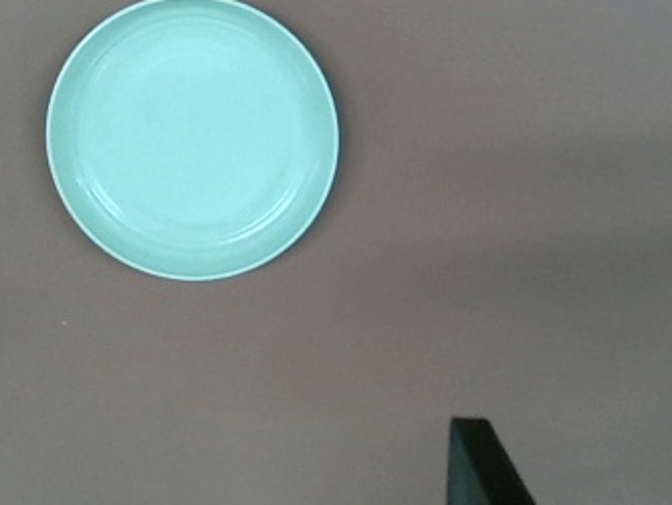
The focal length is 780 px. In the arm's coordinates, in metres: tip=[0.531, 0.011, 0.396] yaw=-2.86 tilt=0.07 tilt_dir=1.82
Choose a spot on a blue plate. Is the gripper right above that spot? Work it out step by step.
Blue plate: pixel (194, 128)
Going straight down, the gripper lands at: (257, 134)
Error right in the image ≈ -0.044 m
Error up in the image ≈ 0.006 m
Image right, in the arm's axes = (cos(yaw), sin(yaw)) = (cos(-2.86), sin(-2.86)) = (-0.961, -0.278)
Image up, in the arm's axes = (-sin(yaw), cos(yaw)) = (0.278, -0.961)
Move = error right × image right + error up × image up = -0.044 × (-0.961, -0.278) + 0.006 × (0.278, -0.961) = (0.044, 0.006) m
Target = tip + move = (0.531, 0.011) + (0.044, 0.006) = (0.575, 0.017) m
Length of the move = √(0.044² + 0.006²) = 0.044 m
Lined up (within 0.02 m)? 0.044 ≥ 0.02, so no
